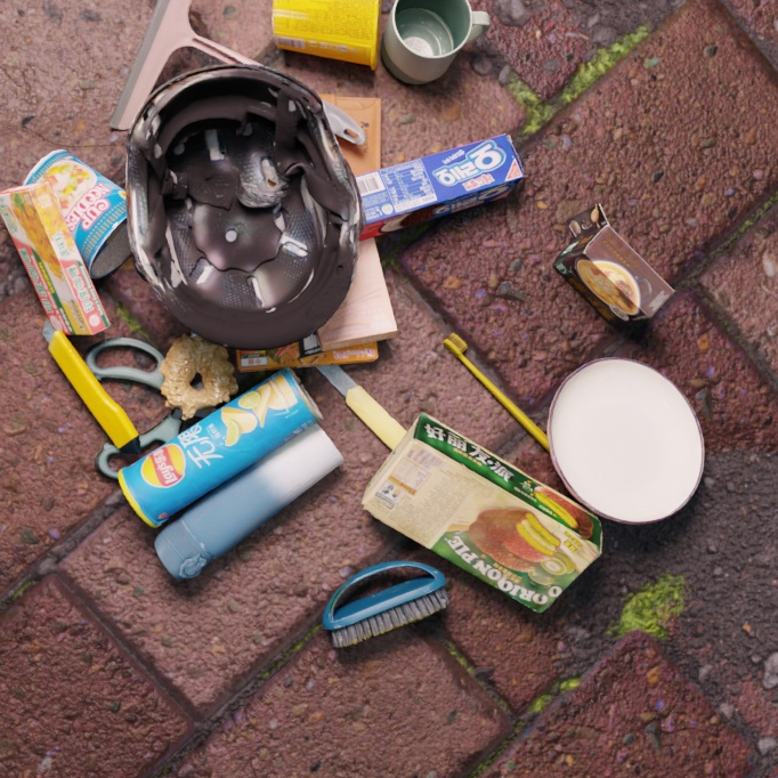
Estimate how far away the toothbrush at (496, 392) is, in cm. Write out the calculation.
Edge pixels: (445, 338), (550, 447)
Physical size across the line of sight ≈ 17.2 cm
Apparent size = √((550 − 445)² + (447 − 338)²) = 151 px
Focal length ≈ 1050 px
Depth = focal length × physical size ÷ apparent size = 1050 × 17.2 ÷ 151 = 119.6 cm
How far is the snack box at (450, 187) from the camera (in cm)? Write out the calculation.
Edge pixels: (361, 206), (519, 158)
Physical size across the line of sight ≈ 17.7 cm
Apparent size = √((519 − 361)² + (206 − 158)²) = 165 px
Depth = focal length × physical size ÷ apparent size = 1050 × 17.7 ÷ 165 = 112.6 cm
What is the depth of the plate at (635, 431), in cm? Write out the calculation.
Edge pixels: (626, 358), (626, 524)
Physical size across the line of sight ≈ 18.6 cm
Apparent size = 524 − 358 = 166 px
Depth = focal length × physical size ÷ apparent size = 1050 × 18.6 ÷ 166 = 117.7 cm
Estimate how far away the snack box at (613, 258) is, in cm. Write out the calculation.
Edge pixels: (568, 222), (652, 318)
Physical size across the line of sight ≈ 14.0 cm
Apparent size = √((652 − 568)² + (318 − 222)²) = 128 px
Depth = focal length × physical size ÷ apparent size = 1050 × 14.0 ÷ 128 = 114.8 cm
